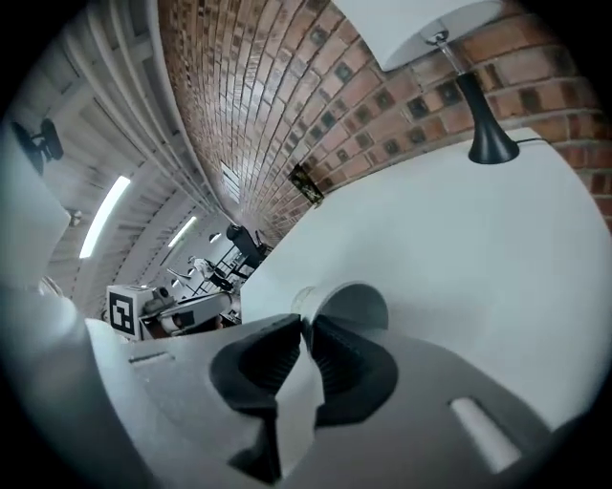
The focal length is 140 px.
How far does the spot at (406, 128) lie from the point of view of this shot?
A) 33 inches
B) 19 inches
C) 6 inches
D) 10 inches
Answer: D)
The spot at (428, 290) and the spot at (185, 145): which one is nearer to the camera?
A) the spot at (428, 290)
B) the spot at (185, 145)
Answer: A)
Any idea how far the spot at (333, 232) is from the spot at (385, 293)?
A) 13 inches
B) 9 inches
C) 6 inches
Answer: B)
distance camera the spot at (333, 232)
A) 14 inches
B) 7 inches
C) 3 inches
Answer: A)
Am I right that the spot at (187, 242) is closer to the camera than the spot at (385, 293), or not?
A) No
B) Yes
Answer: A)
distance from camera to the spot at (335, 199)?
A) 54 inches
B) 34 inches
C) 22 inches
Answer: C)
